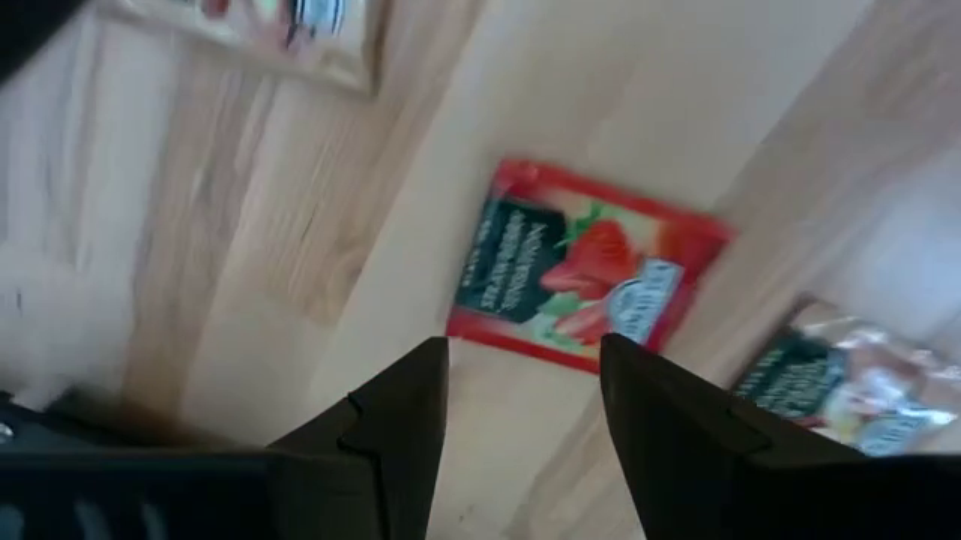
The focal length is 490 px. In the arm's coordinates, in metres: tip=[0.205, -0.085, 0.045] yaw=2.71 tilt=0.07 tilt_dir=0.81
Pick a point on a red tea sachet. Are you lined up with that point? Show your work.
Red tea sachet: at (583, 269)
Going straight down, the gripper lands at: (518, 264)
Error right in the image ≈ 0.021 m
Error up in the image ≈ -0.001 m
Image right, in the arm's axes = (cos(yaw), sin(yaw)) = (cos(2.71), sin(2.71)) = (-0.908, 0.418)
Image up, in the arm's axes = (-sin(yaw), cos(yaw)) = (-0.418, -0.908)
Move = error right × image right + error up × image up = 0.021 × (-0.908, 0.418) + (-0.001) × (-0.418, -0.908) = (-0.019, 0.010) m
New position = tip + move = (0.205, -0.085) + (-0.019, 0.010) = (0.186, -0.075) m
Length of the move = √((-0.019)² + 0.010²) = 0.021 m
Lined up (within 0.02 m)? 0.021 ≥ 0.02, so no
